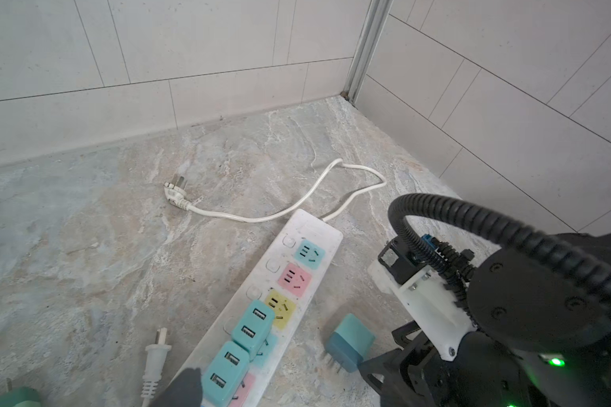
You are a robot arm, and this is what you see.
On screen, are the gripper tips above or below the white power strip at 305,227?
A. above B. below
B

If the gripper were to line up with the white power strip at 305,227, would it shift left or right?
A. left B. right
B

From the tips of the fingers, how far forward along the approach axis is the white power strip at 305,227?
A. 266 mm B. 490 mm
A

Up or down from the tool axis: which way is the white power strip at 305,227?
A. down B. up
A

